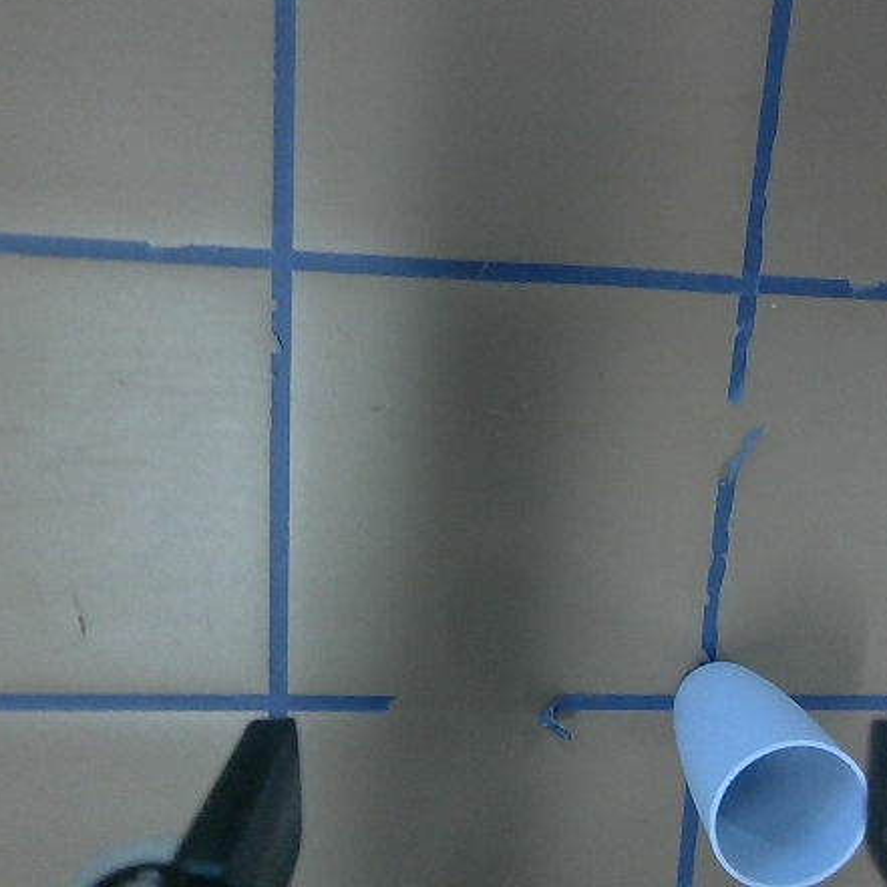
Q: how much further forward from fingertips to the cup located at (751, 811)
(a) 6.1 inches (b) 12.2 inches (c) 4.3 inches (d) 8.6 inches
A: (b)
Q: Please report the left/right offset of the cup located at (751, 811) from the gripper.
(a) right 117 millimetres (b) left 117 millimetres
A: (a)
